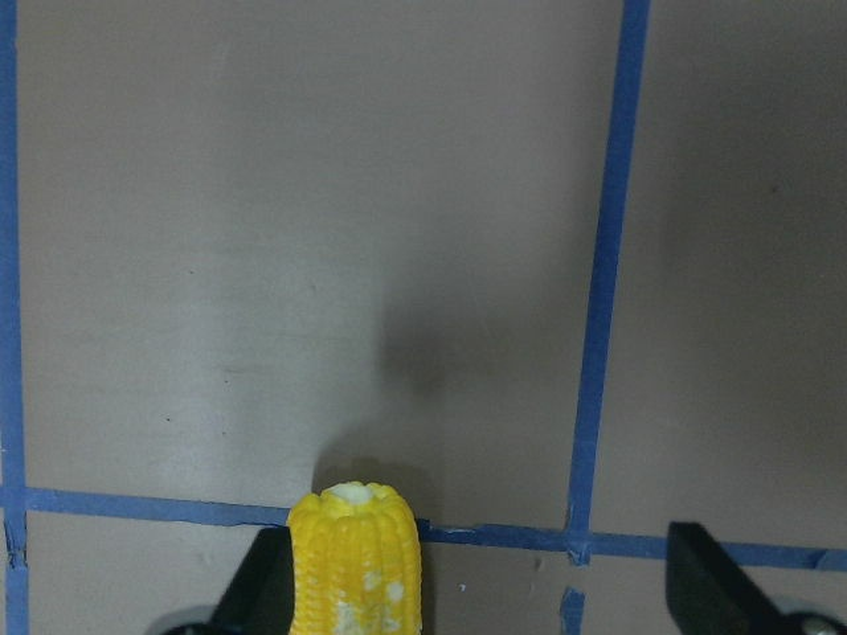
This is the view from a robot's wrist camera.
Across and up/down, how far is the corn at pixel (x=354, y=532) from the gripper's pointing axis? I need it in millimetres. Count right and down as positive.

(-38, 22)

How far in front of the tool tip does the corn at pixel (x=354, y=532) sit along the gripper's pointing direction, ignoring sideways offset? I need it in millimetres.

51

